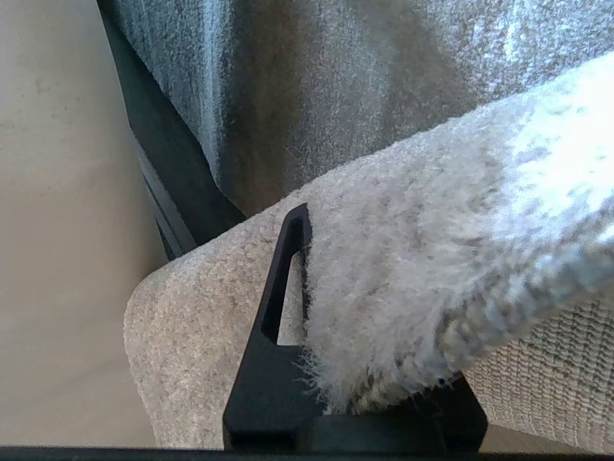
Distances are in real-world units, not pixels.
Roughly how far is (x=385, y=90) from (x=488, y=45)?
6.1cm

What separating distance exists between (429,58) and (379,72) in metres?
0.034

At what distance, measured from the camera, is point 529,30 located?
146 millimetres

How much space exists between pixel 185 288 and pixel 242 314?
4.2cm

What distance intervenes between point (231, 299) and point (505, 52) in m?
0.142

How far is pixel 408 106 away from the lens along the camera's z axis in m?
0.204

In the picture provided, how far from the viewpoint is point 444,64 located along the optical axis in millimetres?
177

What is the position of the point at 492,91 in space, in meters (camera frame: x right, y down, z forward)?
(0.074, -0.056, 0.167)

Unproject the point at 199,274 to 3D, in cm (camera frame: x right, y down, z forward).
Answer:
(-4.8, 1.9, 18.0)

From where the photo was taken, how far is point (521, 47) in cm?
15.3

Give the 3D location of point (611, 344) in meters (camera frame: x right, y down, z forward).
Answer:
(0.082, 0.031, 0.112)

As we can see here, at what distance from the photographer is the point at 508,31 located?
0.500ft

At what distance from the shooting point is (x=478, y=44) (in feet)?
0.534

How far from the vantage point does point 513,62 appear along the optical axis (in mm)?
157

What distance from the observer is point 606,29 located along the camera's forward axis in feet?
0.413

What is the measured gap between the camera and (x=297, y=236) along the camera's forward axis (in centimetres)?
12.2

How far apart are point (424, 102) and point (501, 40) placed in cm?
4.4
